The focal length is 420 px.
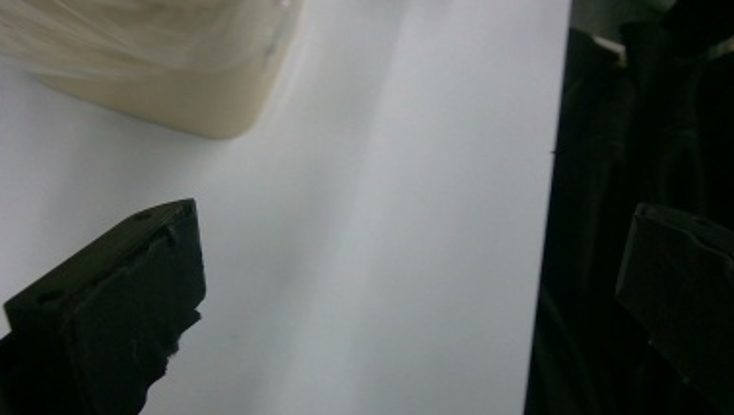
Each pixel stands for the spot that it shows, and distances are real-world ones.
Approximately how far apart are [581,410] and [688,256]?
246 millimetres

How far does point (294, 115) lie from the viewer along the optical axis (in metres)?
0.275

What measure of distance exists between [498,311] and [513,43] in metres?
0.207

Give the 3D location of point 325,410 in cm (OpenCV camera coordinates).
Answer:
(-2.3, 11.1, 23.0)

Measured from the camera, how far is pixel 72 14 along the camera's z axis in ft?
0.497

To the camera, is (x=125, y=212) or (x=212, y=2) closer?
(x=212, y=2)

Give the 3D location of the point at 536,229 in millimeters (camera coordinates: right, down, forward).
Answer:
(116, 15, 285)

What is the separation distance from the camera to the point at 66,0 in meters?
0.146

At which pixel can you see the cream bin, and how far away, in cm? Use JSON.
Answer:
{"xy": [142, 47], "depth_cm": 16.3}

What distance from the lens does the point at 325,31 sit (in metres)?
0.298

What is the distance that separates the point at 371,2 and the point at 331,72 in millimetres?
71

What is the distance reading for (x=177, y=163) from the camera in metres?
0.252

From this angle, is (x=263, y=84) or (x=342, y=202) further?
(x=342, y=202)

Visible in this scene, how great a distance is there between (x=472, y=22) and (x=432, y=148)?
11.8 cm

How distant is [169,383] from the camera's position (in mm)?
220

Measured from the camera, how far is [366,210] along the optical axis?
266mm

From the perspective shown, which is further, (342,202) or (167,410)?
(342,202)

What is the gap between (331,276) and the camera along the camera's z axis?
25.1 centimetres
